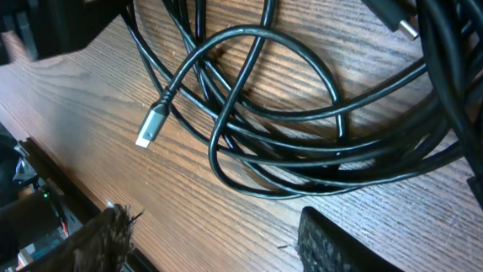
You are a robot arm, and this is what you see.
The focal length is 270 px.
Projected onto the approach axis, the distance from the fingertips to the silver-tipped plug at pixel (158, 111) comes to 8 cm.
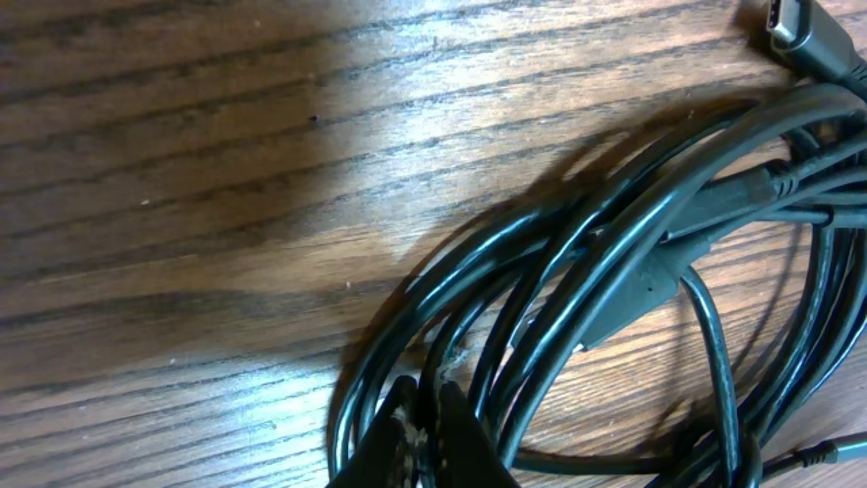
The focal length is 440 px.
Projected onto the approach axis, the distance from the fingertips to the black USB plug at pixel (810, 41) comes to 3 cm.
